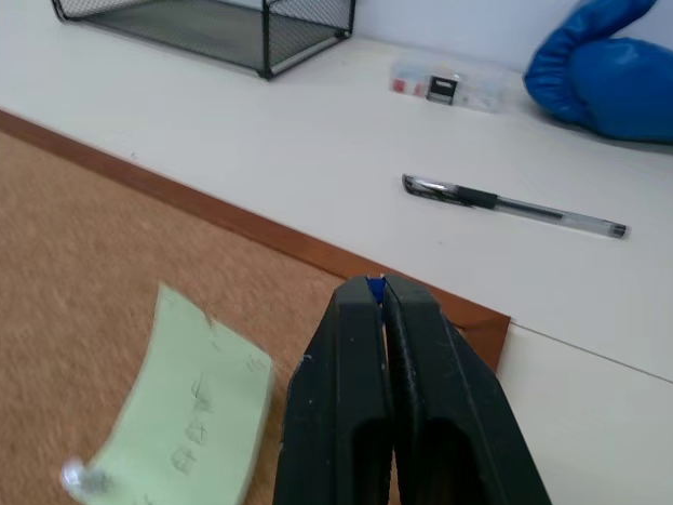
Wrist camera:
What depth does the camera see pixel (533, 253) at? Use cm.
~23.8 centimeters

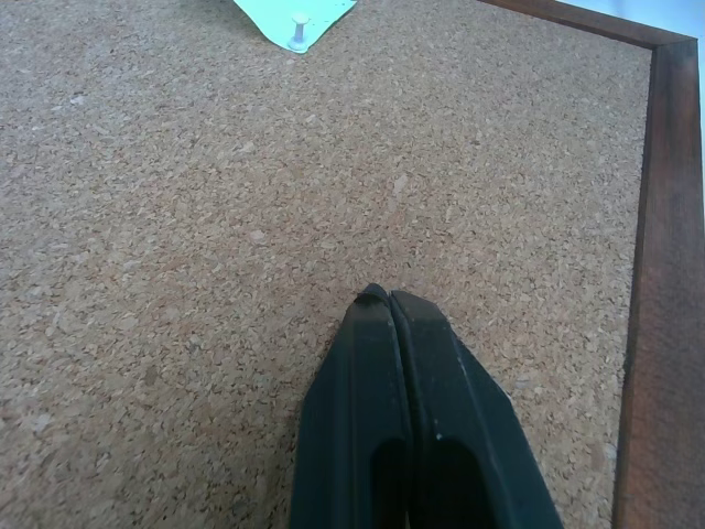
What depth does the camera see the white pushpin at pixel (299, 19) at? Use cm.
~17.3 centimeters

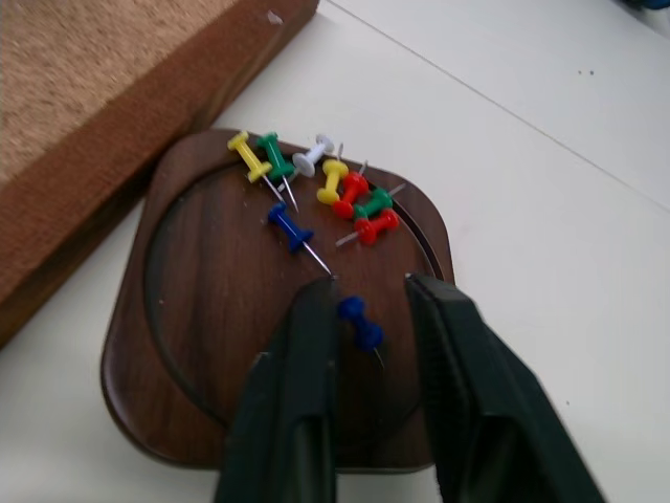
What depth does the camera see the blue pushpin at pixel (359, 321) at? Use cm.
~11.1 centimeters

